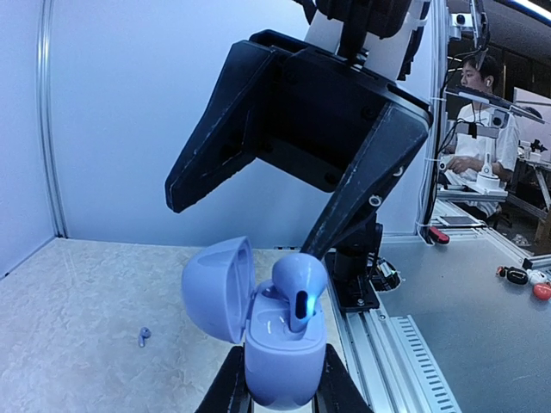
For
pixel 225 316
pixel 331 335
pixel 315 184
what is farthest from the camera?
pixel 331 335

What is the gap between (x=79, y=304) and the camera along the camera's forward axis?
17.57 inches

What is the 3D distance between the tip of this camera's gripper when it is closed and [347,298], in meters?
0.427

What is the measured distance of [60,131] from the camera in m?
0.671

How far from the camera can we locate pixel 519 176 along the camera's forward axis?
10.325 ft

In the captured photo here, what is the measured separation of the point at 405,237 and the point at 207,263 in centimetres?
76.0

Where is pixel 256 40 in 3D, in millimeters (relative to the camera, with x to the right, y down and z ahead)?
(-10, -86, 141)

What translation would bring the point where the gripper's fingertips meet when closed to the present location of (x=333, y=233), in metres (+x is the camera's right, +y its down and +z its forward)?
(0.017, -0.042, 0.003)

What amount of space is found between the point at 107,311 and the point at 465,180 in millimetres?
1448

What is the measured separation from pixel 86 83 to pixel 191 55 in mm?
296

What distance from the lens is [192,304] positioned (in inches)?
2.97

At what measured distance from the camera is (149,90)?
64.9 centimetres

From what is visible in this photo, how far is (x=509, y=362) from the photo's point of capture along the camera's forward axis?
31.5cm

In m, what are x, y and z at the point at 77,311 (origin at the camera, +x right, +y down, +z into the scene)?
(-0.346, 0.180, 0.429)

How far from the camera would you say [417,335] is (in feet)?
1.322

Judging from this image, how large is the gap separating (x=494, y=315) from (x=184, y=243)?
727 millimetres

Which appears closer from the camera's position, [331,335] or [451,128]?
[331,335]

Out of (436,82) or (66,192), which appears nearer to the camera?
(436,82)

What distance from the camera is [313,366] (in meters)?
0.067

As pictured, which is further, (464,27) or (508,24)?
(508,24)

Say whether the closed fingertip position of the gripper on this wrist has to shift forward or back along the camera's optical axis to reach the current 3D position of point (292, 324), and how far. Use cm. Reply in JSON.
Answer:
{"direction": "back", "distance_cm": 2.0}

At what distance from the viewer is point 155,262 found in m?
0.611

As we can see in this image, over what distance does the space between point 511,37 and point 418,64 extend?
472.0 cm

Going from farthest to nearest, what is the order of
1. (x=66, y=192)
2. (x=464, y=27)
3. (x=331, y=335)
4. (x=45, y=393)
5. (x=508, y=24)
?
(x=508, y=24) > (x=66, y=192) > (x=464, y=27) > (x=331, y=335) > (x=45, y=393)

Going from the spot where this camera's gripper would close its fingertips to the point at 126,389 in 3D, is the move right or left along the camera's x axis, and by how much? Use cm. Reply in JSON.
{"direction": "left", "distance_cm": 18.8}

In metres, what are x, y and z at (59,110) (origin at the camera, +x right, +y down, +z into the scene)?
(-0.589, -0.263, 0.653)

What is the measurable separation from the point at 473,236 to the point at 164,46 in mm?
954
